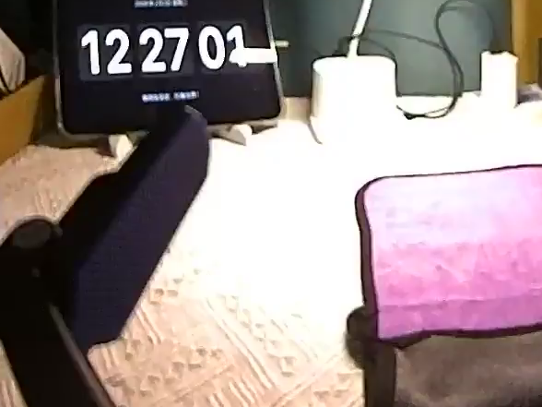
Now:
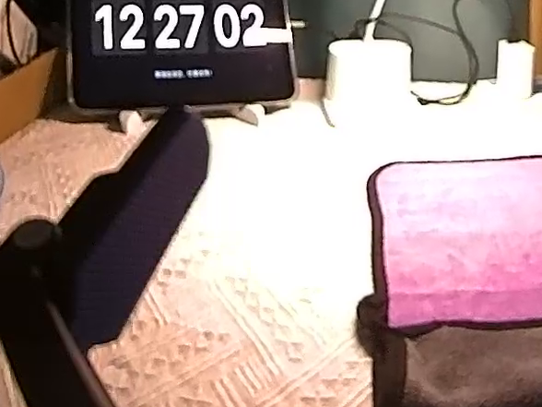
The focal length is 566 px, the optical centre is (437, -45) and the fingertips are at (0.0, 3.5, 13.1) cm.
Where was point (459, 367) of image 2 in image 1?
[449, 375]
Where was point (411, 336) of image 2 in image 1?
[401, 346]
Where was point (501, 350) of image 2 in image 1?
[492, 357]
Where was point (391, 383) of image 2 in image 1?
[381, 392]
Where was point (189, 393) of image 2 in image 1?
out of view
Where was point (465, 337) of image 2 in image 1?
[455, 345]
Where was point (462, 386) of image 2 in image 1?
[452, 393]
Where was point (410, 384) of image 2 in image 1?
[400, 392]
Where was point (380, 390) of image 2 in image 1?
[371, 400]
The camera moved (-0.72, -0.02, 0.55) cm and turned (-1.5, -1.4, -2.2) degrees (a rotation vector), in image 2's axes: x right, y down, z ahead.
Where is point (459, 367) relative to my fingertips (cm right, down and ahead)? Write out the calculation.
In image 1: (449, 375)
Lens distortion: too large to triangulate
Depth: about 23.4 cm
Right of the camera: about 1.1 cm
Down from the camera: about 21.1 cm
From the fingertips = (right, down, depth) - fingertips = (1.1, 21.1, 23.4) - (0.0, 3.5, 13.1) = (1.1, 17.6, 10.3) cm
Between the fingers? no
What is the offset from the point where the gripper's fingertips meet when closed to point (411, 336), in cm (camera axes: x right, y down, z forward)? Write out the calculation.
In image 1: (401, 346)
Lens distortion: too large to triangulate
Depth: about 25.7 cm
Right of the camera: about -1.4 cm
Down from the camera: about 20.7 cm
From the fingertips = (right, down, depth) - fingertips = (-1.4, 20.7, 25.7) - (0.0, 3.5, 13.1) = (-1.4, 17.2, 12.6) cm
Between the fingers? no
